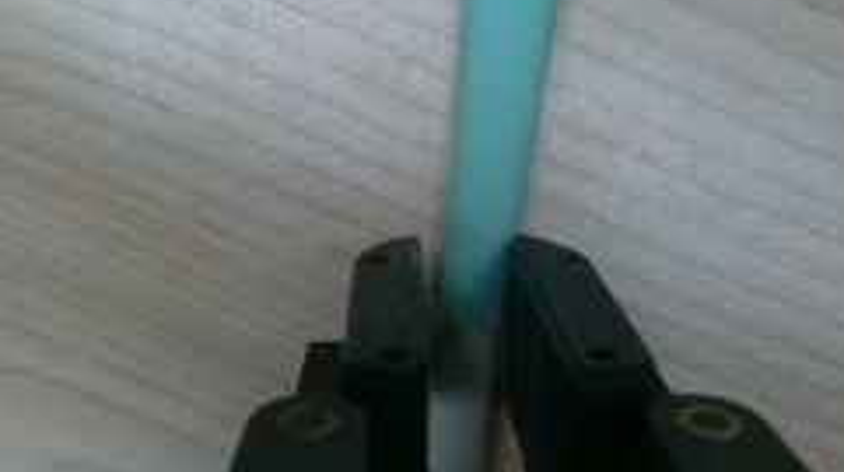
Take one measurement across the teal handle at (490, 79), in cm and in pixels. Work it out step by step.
True size ≈ 1.2 cm
Edges: (458, 77), (542, 83)
Apparent size = sqrt((542 - 458)^2 + (83 - 77)^2) = 84 px
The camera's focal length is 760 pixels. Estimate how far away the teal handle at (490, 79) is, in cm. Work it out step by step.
Distance from the camera = focal length * true size / apparent size = 760 * 1.2 / 84 = 10.9 cm
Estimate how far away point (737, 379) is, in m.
0.11
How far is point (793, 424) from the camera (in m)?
0.11
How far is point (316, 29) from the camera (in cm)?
11.1
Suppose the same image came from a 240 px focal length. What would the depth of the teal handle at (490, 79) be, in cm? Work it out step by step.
Distance from the camera = focal length * true size / apparent size = 240 * 1.2 / 84 = 3.4 cm
